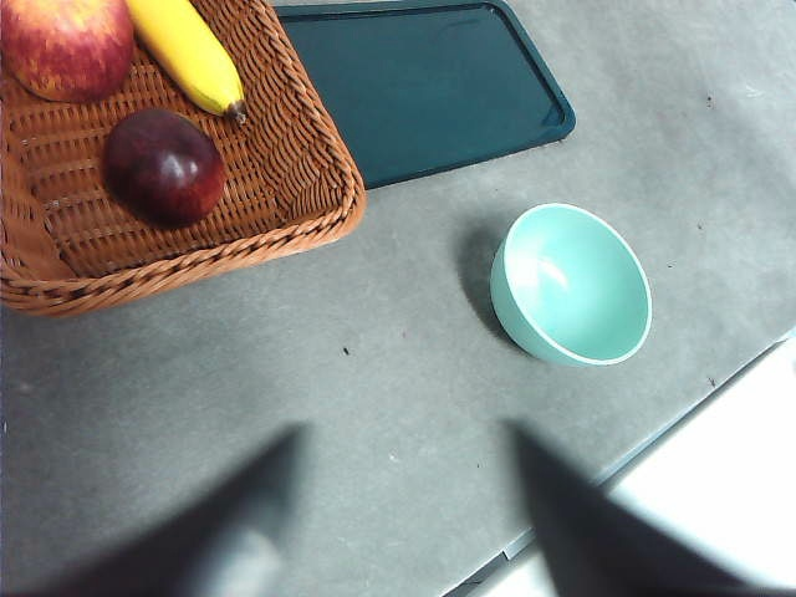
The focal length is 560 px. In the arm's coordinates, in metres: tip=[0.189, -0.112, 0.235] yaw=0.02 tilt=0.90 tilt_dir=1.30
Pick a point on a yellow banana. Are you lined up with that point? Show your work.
Yellow banana: pixel (188, 51)
Spot straight below the gripper: (274, 536)
Offset right in the picture ≈ -0.088 m
Offset up in the picture ≈ 0.261 m
Picture right, in the arm's axes = (cos(yaw), sin(yaw)) = (cos(0.02), sin(0.02)) = (1.000, 0.020)
Picture up, in the arm's axes = (-sin(yaw), cos(yaw)) = (-0.020, 1.000)
Move = offset right × picture right + offset up × picture up = -0.088 × (1.000, 0.020) + 0.261 × (-0.020, 1.000) = (-0.093, 0.259) m
New position = tip + move = (0.189, -0.112) + (-0.093, 0.259) = (0.096, 0.147) m
Distance to move = √((-0.093)² + 0.259²) = 0.275 m
Lined up (within 0.02 m)? 0.275 ≥ 0.02, so no
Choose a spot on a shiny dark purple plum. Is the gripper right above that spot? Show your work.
Shiny dark purple plum: pixel (163, 166)
Spot straight below the gripper: (274, 536)
Offset right in the picture ≈ -0.084 m
Offset up in the picture ≈ 0.166 m
Picture right, in the arm's axes = (cos(yaw), sin(yaw)) = (cos(0.02), sin(0.02)) = (1.000, 0.020)
Picture up, in the arm's axes = (-sin(yaw), cos(yaw)) = (-0.020, 1.000)
Move = offset right × picture right + offset up × picture up = -0.084 × (1.000, 0.020) + 0.166 × (-0.020, 1.000) = (-0.087, 0.164) m
New position = tip + move = (0.189, -0.112) + (-0.087, 0.164) = (0.102, 0.052) m
Distance to move = √((-0.087)² + 0.164²) = 0.186 m
Lined up (within 0.02 m)? 0.186 ≥ 0.02, so no
